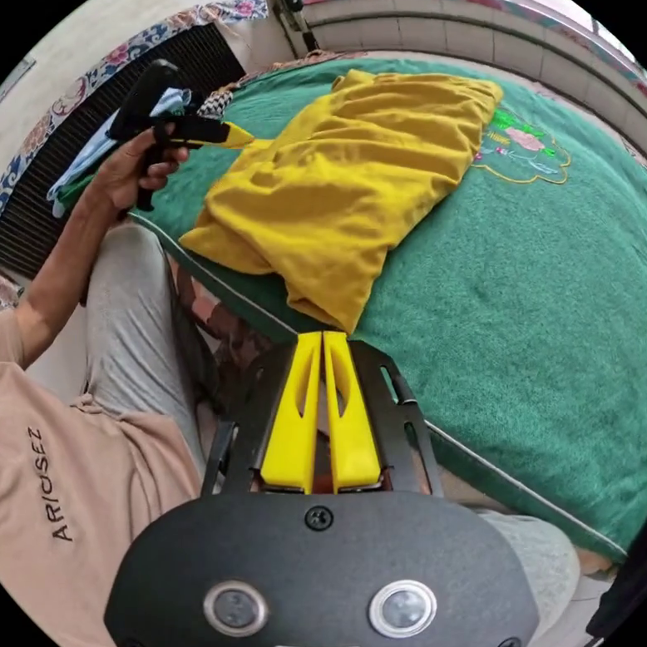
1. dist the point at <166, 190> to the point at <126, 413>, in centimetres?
53.5 centimetres.
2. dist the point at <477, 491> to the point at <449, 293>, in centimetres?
19.5 centimetres.
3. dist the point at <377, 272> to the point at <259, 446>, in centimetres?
18.4 centimetres.
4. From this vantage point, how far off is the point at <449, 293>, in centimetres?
21.1 centimetres.
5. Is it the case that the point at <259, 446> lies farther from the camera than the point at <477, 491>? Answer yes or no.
No.
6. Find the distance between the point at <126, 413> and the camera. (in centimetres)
26.9 centimetres.
